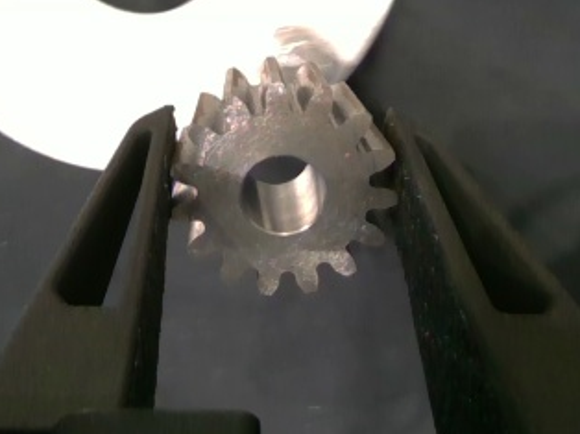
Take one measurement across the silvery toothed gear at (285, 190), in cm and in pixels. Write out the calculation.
True span ≈ 4.0 cm
Endpoints: (275, 59), (292, 275)
Span in the image = √((292 - 275)² + (275 - 59)²) = 217 px
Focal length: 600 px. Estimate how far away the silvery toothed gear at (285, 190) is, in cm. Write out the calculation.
Distance from the camera = focal length × true span / span in the image = 600 × 4.0 / 217 = 11.1 cm
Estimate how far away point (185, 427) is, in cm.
6.1
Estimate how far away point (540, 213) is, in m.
0.182
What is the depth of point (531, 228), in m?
0.183
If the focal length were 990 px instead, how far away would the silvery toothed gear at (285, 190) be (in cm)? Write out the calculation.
Distance from the camera = focal length × true span / span in the image = 990 × 4.0 / 217 = 18.2 cm
